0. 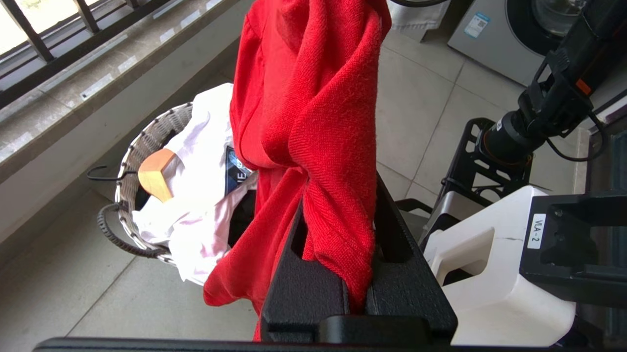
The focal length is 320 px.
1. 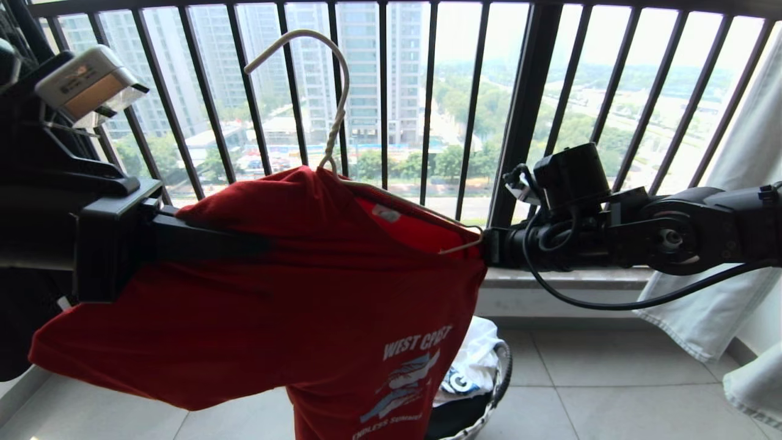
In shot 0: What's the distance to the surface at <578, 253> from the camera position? 0.279 metres
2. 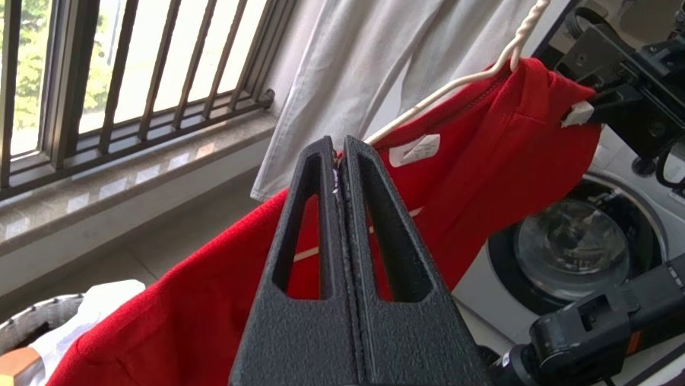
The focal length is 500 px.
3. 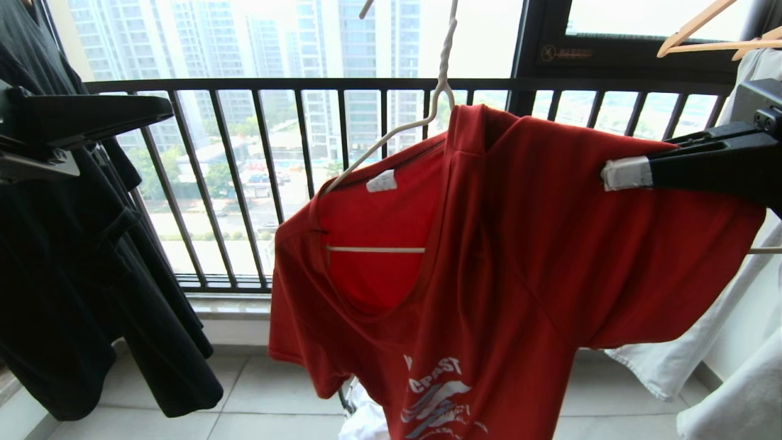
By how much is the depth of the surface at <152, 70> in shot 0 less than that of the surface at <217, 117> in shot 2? 0.618 metres
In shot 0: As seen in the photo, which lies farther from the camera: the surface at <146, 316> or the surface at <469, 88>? the surface at <469, 88>
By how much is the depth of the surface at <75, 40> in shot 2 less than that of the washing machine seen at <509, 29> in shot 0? 0.336 metres
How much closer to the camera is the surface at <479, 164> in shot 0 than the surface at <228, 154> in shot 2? 0.908 metres
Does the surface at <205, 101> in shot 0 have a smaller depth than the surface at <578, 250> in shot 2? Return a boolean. true
